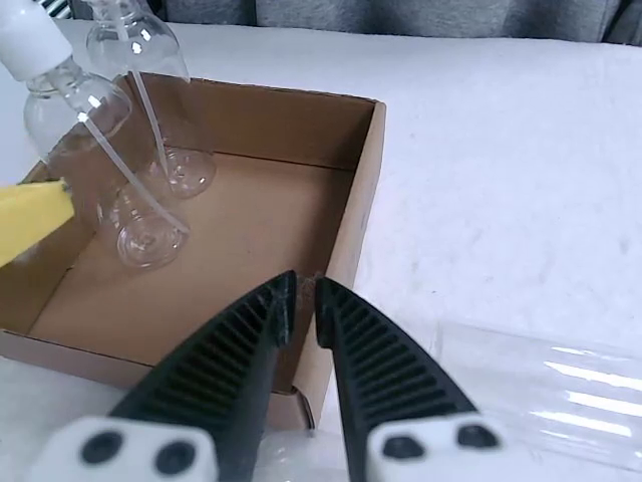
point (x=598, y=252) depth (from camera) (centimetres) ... 26.8
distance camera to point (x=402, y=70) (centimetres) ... 39.2
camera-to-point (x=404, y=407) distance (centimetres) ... 8.8
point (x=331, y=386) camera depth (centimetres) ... 20.4
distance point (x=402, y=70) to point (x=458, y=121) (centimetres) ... 7.9
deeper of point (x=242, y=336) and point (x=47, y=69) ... point (x=47, y=69)
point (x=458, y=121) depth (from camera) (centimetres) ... 34.8
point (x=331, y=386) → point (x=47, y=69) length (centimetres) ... 17.1
